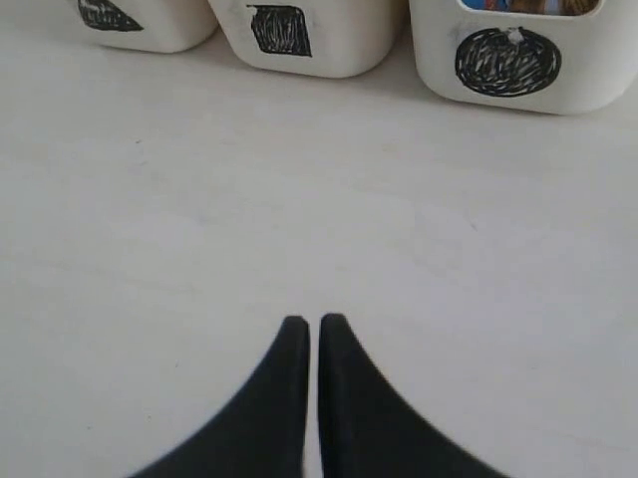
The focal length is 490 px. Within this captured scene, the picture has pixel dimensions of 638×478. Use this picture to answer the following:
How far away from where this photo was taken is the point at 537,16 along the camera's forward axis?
303mm

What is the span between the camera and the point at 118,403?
0.321 m

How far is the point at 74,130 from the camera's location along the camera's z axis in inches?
18.71

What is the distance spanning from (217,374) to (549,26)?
11.92 inches

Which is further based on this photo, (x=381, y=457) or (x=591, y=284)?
(x=591, y=284)

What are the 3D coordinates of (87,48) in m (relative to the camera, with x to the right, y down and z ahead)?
(-0.253, -0.188, 0.546)

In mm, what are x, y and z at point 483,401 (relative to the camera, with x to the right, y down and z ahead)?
(94, 104, 280)

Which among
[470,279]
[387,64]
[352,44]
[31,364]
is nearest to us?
[470,279]

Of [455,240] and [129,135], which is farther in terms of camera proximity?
[129,135]

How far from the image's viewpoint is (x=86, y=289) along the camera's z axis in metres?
0.374

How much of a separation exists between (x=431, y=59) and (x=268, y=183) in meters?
0.158

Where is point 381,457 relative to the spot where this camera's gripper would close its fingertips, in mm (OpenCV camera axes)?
(9, -1, -57)

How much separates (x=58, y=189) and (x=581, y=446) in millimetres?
432

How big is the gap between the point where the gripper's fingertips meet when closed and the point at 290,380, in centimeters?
3.5

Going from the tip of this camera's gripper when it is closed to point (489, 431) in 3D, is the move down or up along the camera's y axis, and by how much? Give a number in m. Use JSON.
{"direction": "down", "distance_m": 0.085}

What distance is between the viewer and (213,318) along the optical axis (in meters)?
0.340

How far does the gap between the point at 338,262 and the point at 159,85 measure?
0.275 meters

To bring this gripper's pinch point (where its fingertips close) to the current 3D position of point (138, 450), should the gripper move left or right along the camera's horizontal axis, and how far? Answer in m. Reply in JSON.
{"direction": "left", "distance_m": 0.109}

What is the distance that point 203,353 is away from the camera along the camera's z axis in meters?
0.328

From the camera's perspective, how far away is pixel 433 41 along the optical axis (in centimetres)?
35.7

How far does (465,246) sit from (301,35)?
0.213 metres

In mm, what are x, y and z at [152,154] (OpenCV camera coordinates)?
(-147, -57, 438)

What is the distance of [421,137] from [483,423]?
21.3 centimetres

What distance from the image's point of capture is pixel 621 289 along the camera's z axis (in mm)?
299

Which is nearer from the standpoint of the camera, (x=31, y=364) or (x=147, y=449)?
(x=147, y=449)

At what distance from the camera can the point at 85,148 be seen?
0.458 metres

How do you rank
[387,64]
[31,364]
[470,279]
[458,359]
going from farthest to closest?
[387,64]
[31,364]
[470,279]
[458,359]
